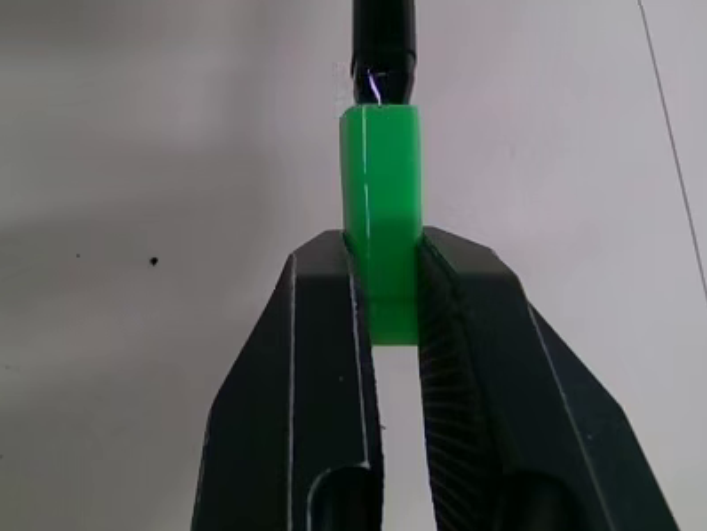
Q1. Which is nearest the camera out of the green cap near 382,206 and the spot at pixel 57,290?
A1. The green cap near 382,206

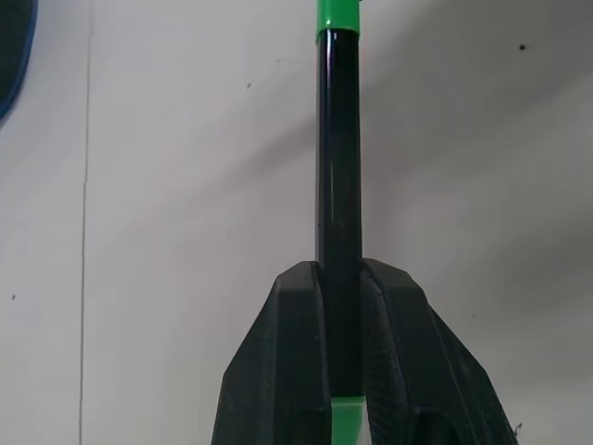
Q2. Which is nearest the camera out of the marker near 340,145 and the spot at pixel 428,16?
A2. The marker near 340,145

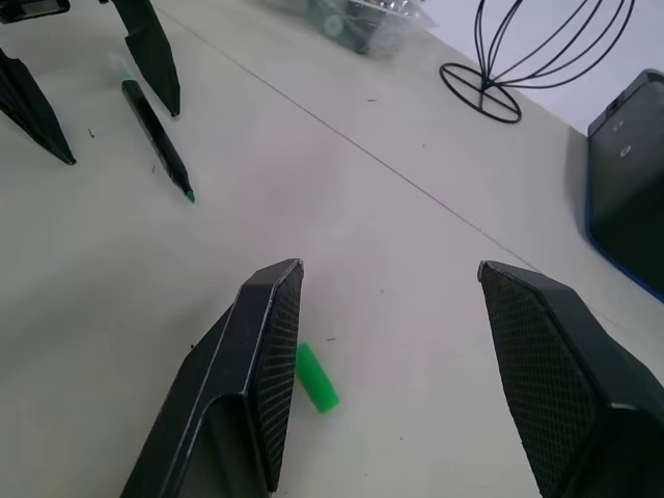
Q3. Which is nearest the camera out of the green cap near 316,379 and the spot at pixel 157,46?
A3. The green cap near 316,379

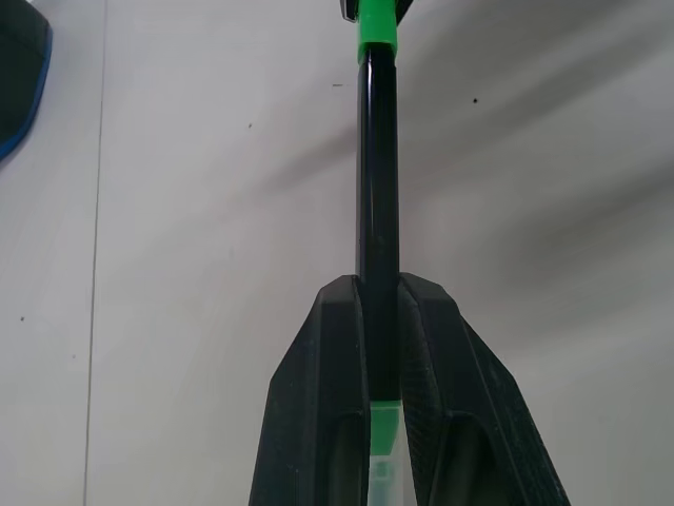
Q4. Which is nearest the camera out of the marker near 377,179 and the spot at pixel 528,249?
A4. The marker near 377,179

